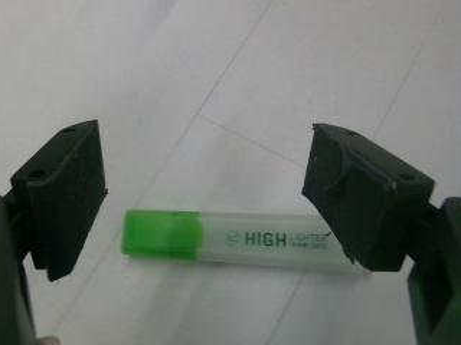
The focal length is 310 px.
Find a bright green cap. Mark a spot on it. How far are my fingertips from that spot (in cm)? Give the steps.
Where the fingertips would meet: at (198, 159), depth ≈ 10.8 cm
Bright green cap: at (162, 233), depth ≈ 15.6 cm
Ahead = object depth - fingertip depth = 15.6 - 10.8 = 4.8 cm
Right of the fingertips ≈ -1.6 cm
Down from the fingertips ≈ 3.5 cm
Distance = √(ahead² + right² + down²) = √(4.8² + (-1.6)² + 3.5²) = 6.2 cm
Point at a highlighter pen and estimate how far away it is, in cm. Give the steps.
Pixel: (270, 240)
Opposite edges: (243, 264), (247, 214)
Size in the image = √((247 - 243)² + (264 - 214)²) = 50 px
Physical size ≈ 2.4 cm
Depth = focal length · physical size / size in the image = 310 · 2.4 / 50 = 14.9 cm
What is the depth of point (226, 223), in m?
0.151
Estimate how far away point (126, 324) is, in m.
0.159
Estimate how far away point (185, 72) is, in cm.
19.9
